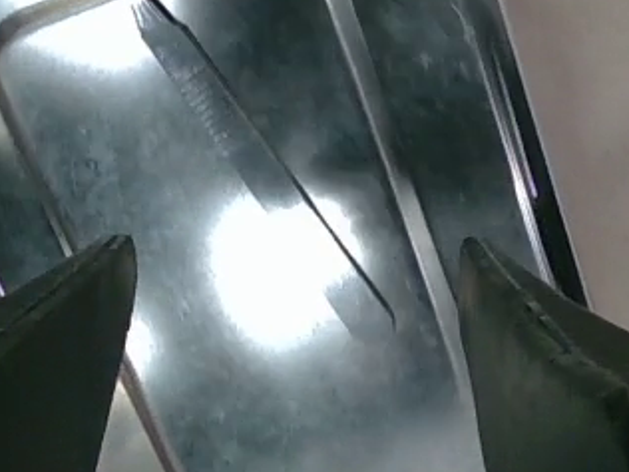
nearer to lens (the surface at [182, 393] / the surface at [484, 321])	surface at [484, 321]
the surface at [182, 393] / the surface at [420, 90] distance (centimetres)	10.7
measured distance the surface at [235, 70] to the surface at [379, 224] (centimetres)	5.1
